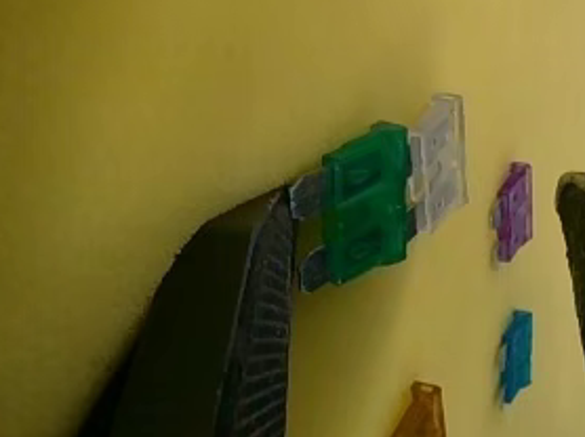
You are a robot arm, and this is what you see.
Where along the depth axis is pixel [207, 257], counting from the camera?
Relative to the camera, pixel [207, 257] sits at a depth of 7.4 centimetres.
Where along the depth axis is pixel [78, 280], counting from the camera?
Relative to the camera, pixel [78, 280] sits at a depth of 6.7 centimetres.
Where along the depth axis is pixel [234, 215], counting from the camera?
Relative to the camera, pixel [234, 215] sits at a depth of 8.2 centimetres.
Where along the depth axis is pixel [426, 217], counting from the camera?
Relative to the camera, pixel [426, 217] sits at a depth of 12.1 centimetres.
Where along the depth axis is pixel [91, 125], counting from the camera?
Relative to the camera, pixel [91, 125] sits at a depth of 6.6 centimetres.
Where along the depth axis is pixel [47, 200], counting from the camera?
Relative to the camera, pixel [47, 200] sits at a depth of 6.4 centimetres.
